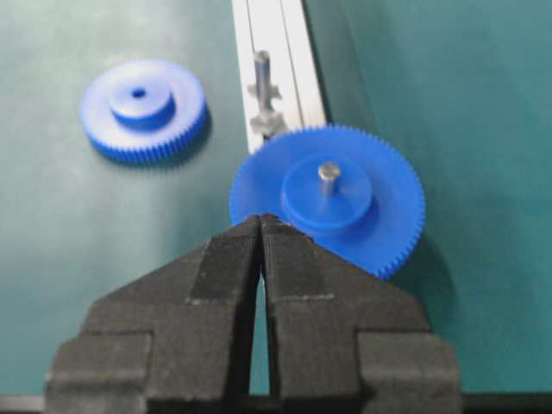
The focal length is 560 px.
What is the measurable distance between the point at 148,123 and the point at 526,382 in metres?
0.306

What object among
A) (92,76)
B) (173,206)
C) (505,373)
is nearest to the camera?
(505,373)

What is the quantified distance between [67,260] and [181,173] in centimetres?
10.1

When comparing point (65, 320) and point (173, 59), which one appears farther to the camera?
point (173, 59)

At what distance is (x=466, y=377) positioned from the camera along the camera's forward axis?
1.110 feet

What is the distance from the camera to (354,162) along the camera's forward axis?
34.9 cm

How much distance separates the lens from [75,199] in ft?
1.325

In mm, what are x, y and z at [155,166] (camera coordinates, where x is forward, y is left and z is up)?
(420, 87, 36)

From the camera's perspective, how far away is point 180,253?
1.249ft

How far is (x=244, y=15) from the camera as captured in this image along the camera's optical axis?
496 millimetres

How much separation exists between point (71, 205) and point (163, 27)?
0.196 meters

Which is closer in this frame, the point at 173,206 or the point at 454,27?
the point at 173,206

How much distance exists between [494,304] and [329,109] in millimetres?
194

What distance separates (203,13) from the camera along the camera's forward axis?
0.511 meters

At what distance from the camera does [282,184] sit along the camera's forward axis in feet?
1.126

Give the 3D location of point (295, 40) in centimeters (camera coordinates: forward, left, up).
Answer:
(47.4, -1.9, 14.8)

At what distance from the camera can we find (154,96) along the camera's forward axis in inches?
16.59

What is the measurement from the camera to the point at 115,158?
0.423 metres

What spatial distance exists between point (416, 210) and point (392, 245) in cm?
3.0

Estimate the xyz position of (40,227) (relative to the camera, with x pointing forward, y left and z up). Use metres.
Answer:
(0.391, 0.162, -0.008)

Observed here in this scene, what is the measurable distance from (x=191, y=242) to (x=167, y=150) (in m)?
0.079

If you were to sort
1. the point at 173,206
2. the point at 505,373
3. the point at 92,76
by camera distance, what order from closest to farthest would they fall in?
the point at 505,373, the point at 173,206, the point at 92,76
